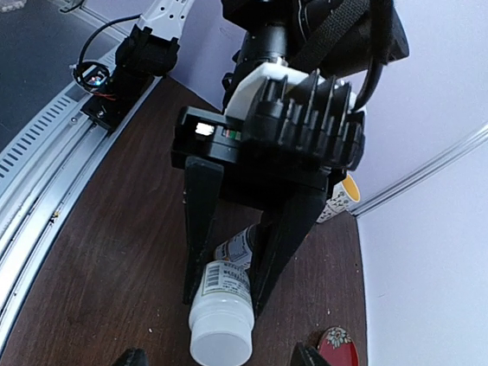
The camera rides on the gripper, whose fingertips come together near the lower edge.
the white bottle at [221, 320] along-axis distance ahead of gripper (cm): 3.0
